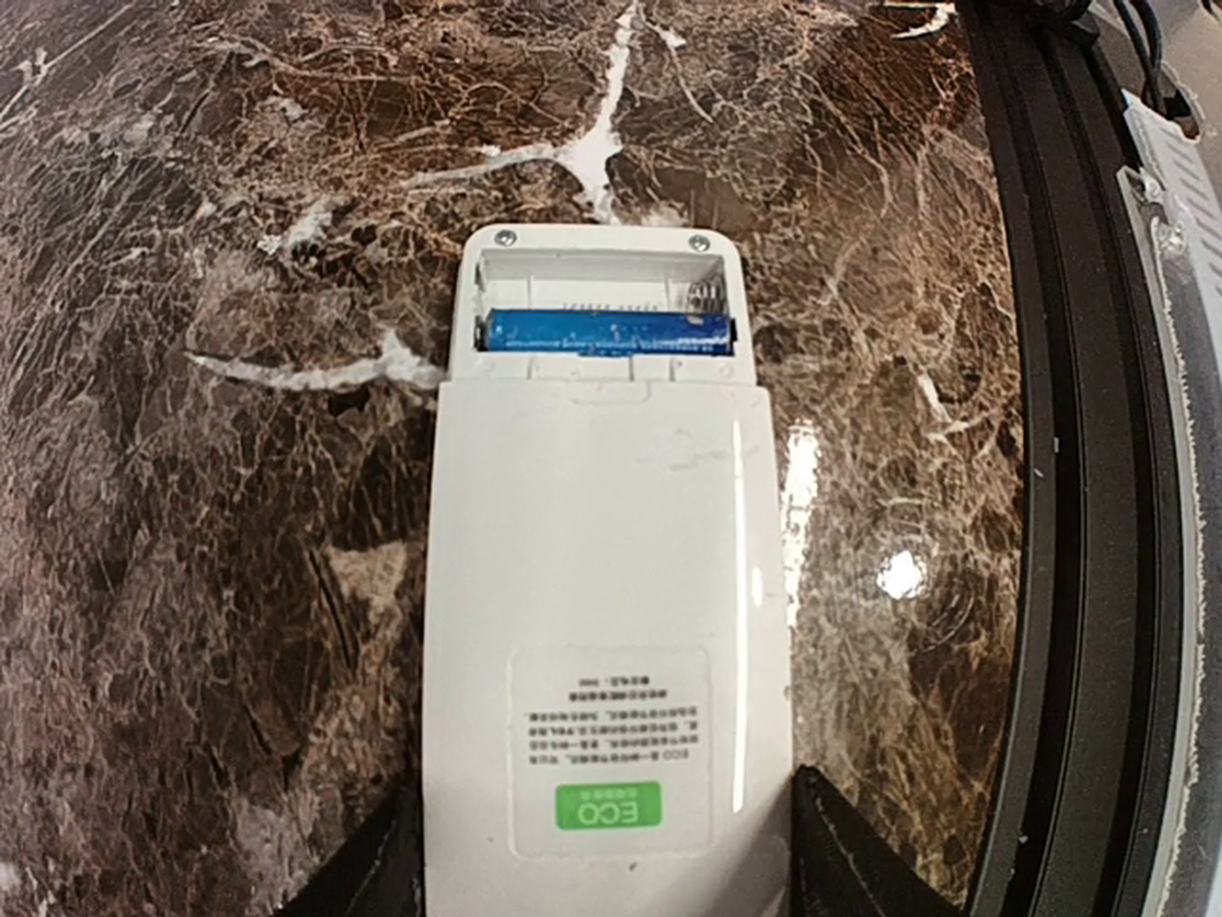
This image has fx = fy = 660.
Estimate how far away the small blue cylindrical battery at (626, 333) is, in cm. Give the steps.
Physical size ≈ 4.2 cm
Opposite edges: (486, 330), (732, 337)
Apparent size = √((732 − 486)² + (337 − 330)²) = 246 px
Depth = focal length × physical size / apparent size = 660 × 4.2 / 246 = 11.3 cm
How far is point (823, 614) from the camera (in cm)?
11.1
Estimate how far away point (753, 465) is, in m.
0.10
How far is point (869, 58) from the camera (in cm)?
16.7
